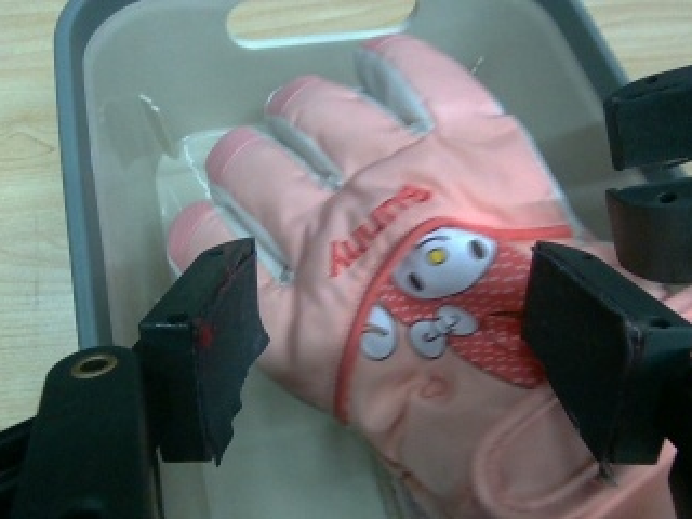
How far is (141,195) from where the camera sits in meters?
0.19

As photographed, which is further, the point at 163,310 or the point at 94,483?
the point at 163,310

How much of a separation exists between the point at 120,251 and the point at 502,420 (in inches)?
4.68

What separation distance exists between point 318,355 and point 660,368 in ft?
0.22

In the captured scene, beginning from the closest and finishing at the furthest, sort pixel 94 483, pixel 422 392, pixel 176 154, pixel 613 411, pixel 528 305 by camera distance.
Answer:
pixel 94 483
pixel 613 411
pixel 528 305
pixel 422 392
pixel 176 154

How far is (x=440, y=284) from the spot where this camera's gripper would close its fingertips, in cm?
1.2

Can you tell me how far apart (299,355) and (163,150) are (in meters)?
0.16

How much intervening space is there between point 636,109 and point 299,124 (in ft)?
0.30

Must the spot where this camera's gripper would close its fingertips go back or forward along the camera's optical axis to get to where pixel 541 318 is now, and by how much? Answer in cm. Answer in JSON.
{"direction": "back", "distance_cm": 2.4}

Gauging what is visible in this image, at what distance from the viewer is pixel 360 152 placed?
0.430 feet

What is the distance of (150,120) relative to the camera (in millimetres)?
208

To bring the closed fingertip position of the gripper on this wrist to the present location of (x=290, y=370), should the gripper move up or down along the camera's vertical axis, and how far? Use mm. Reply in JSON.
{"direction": "down", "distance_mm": 18}

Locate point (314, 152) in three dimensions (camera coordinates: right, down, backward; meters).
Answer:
(-0.009, -0.031, -0.138)

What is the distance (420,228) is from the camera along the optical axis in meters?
0.11

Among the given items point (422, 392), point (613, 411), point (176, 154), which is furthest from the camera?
point (176, 154)

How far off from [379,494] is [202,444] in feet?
0.45

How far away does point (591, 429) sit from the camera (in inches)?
2.96

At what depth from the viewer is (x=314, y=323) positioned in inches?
4.11

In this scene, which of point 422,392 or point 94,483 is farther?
point 422,392

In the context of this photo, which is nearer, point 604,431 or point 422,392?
point 604,431

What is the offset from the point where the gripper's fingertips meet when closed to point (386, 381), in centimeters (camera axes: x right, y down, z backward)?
(0.0, 2.4, -0.7)

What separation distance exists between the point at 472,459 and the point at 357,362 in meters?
0.03

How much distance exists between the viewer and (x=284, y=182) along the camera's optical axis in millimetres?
128

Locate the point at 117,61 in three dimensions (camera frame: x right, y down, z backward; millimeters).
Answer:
(-85, -73, -174)

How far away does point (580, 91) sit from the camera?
7.57 inches

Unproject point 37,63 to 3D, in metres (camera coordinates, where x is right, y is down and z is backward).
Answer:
(-0.168, -0.107, -0.256)

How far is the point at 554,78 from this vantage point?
204 millimetres
